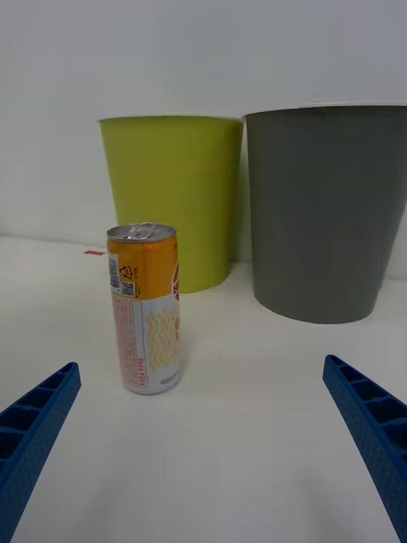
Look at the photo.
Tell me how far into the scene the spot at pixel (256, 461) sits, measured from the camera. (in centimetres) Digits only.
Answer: 21.5
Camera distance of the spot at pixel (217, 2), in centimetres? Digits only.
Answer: 48.5
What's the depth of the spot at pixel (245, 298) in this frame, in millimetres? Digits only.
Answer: 461
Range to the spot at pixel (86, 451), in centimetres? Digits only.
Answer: 22.3
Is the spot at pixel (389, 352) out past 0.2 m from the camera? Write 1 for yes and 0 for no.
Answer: 1
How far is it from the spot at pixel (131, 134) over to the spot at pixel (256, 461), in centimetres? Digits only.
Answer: 35.7
